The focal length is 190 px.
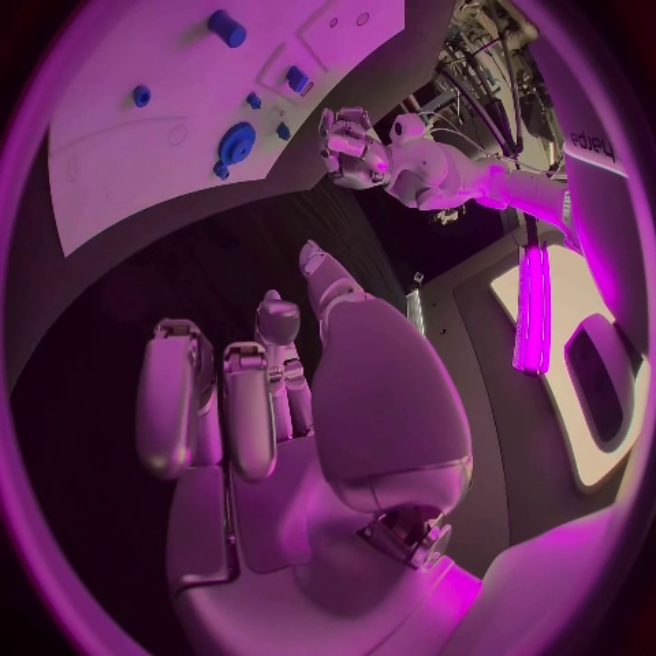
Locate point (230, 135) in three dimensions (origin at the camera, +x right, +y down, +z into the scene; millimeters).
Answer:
(-126, -208, 178)

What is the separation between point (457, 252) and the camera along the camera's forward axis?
2198 millimetres

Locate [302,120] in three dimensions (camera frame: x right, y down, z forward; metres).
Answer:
(-0.040, -0.322, 0.270)

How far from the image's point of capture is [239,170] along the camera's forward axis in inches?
10.72

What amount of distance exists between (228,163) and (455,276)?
278.3cm

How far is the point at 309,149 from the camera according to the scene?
0.402 m

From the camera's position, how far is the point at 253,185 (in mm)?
367

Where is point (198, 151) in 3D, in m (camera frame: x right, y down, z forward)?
(-0.162, -0.184, 0.164)

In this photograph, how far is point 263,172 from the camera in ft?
1.119

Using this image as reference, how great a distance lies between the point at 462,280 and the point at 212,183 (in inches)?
106.90

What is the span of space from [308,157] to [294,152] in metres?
0.093

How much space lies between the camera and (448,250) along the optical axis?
7.288 ft

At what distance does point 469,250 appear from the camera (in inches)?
84.13

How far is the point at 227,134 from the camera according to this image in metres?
0.177

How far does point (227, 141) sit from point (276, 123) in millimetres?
104

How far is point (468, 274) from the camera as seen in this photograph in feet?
6.581
